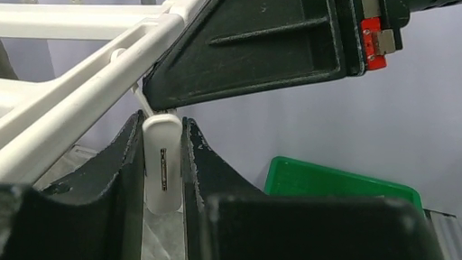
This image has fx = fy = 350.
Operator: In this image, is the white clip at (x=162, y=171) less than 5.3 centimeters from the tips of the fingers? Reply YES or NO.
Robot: YES
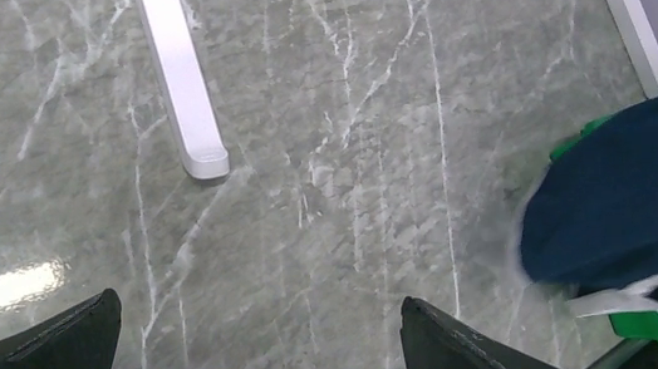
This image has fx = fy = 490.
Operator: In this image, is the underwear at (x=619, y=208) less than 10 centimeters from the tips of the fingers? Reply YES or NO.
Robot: NO
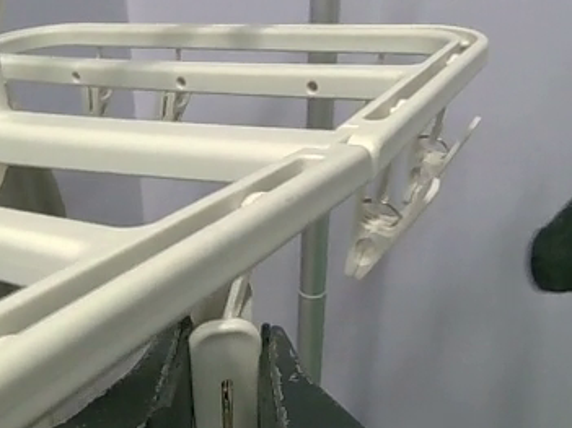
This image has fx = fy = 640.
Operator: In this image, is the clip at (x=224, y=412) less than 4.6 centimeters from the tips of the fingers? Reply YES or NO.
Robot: YES
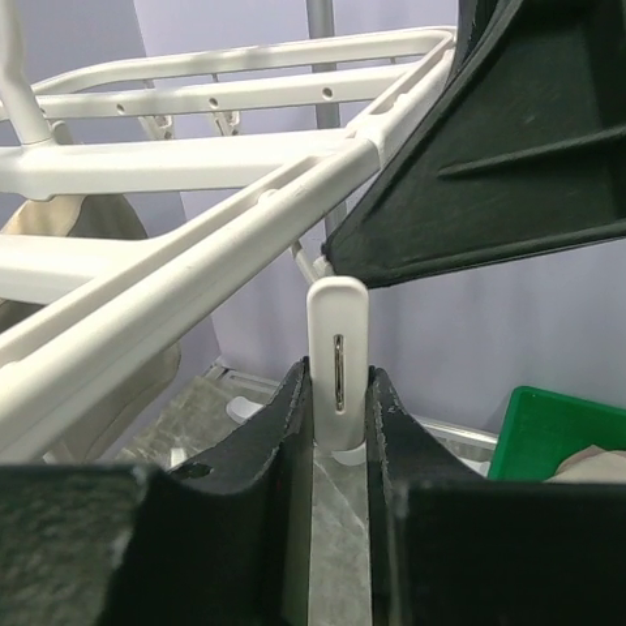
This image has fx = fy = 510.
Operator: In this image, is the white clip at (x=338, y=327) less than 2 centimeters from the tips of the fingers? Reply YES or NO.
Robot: NO
